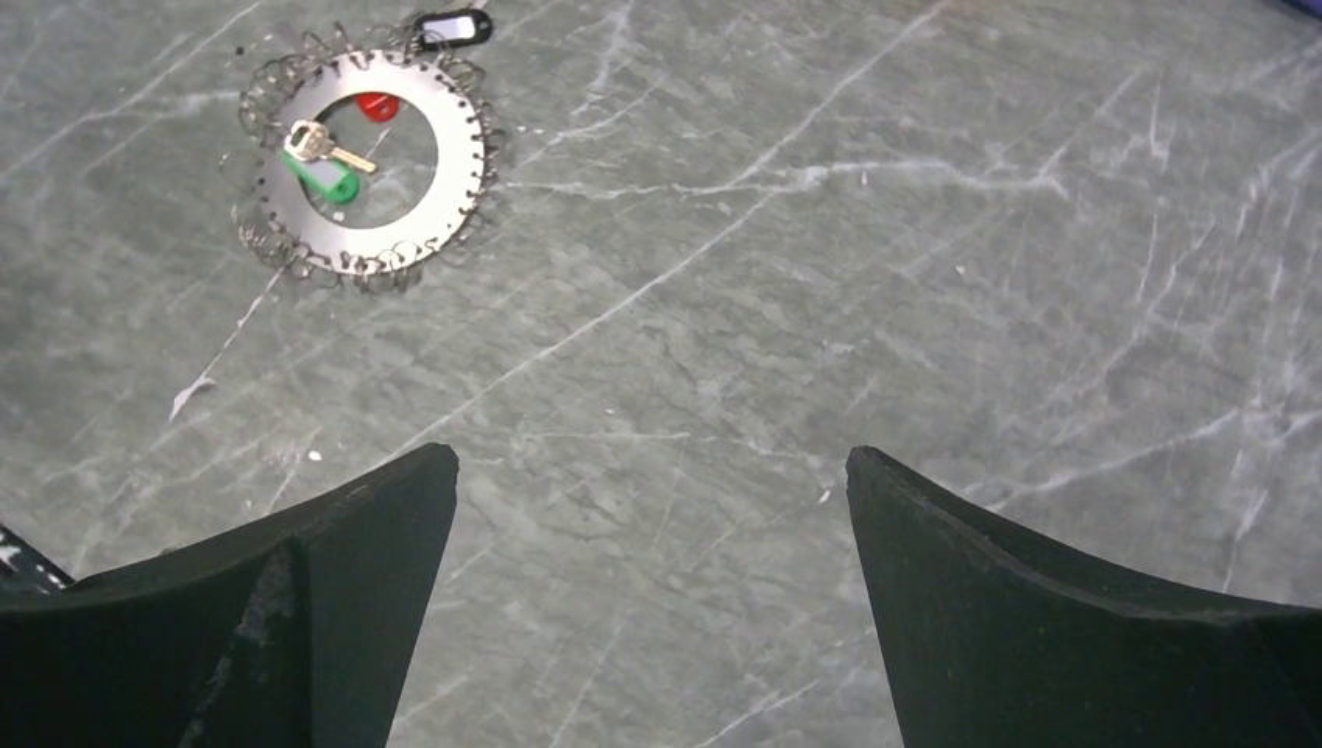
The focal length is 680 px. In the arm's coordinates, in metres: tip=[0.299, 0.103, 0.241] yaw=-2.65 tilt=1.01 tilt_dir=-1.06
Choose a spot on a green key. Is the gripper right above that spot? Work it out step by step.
Green key: at (328, 178)
Spot straight below the gripper: (677, 460)
Error right in the picture: about -0.208 m
Error up in the picture: about 0.166 m
Picture right, in the arm's axes = (cos(yaw), sin(yaw)) = (cos(-2.65), sin(-2.65)) = (-0.882, -0.472)
Picture up, in the arm's axes = (-sin(yaw), cos(yaw)) = (0.472, -0.882)
Move = error right * picture right + error up * picture up = -0.208 * (-0.882, -0.472) + 0.166 * (0.472, -0.882) = (0.262, -0.048) m
Target = tip + move = (0.299, 0.103) + (0.262, -0.048) = (0.561, 0.055) m
Length of the move = sqrt(0.262^2 + (-0.048)^2) = 0.266 m
Lined up (within 0.02 m)? 0.266 >= 0.02, so no
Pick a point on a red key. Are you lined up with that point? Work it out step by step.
Red key: at (378, 105)
Spot straight below the gripper: (677, 460)
Error right in the picture: about -0.183 m
Error up in the picture: about 0.215 m
Picture right, in the arm's axes = (cos(yaw), sin(yaw)) = (cos(-2.65), sin(-2.65)) = (-0.882, -0.472)
Picture up, in the arm's axes = (-sin(yaw), cos(yaw)) = (0.472, -0.882)
Move = error right * picture right + error up * picture up = -0.183 * (-0.882, -0.472) + 0.215 * (0.472, -0.882) = (0.263, -0.103) m
Target = tip + move = (0.299, 0.103) + (0.263, -0.103) = (0.562, 0.000) m
Length of the move = sqrt(0.263^2 + (-0.103)^2) = 0.282 m
Lined up (within 0.02 m)? 0.282 >= 0.02, so no
